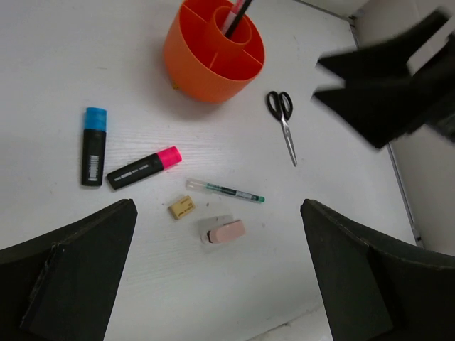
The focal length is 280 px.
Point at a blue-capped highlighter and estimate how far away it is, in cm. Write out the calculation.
Pixel: (94, 147)
Edge pixels: (91, 185), (96, 108)
Size in the image = √((96 - 91)² + (185 - 108)²) = 77 px
Actual size ≈ 10.2 cm
Distance = focal length · actual size / size in the image = 280 · 10.2 / 77 = 37.1 cm
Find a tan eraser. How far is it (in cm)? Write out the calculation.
Pixel: (183, 206)
Edge pixels: (172, 214), (192, 201)
Size in the image = √((192 - 172)² + (214 - 201)²) = 24 px
Actual size ≈ 3.3 cm
Distance = focal length · actual size / size in the image = 280 · 3.3 / 24 = 38.5 cm
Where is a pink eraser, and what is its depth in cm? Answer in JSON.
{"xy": [232, 230], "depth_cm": 40.1}
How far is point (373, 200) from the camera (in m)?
0.65
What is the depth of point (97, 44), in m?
0.40
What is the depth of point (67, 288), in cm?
8.8
